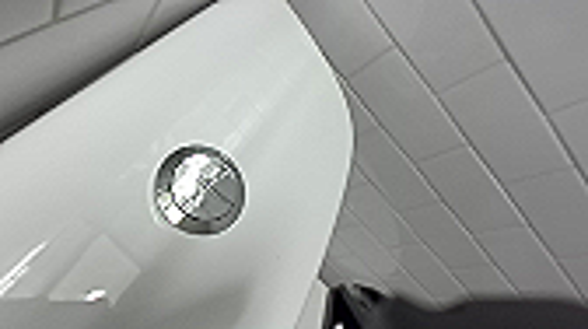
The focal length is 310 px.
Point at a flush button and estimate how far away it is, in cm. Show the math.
Pixel: (197, 180)
Endpoints: (155, 190), (243, 190)
Size in pixels = 243 - 155 = 88 px
True size ≈ 5.8 cm
Depth = focal length · true size / size in pixels = 310 · 5.8 / 88 = 20.4 cm
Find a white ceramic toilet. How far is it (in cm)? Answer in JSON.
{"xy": [229, 89], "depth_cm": 24.9}
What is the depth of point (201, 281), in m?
0.187
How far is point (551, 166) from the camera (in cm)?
36.0
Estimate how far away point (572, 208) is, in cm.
37.8
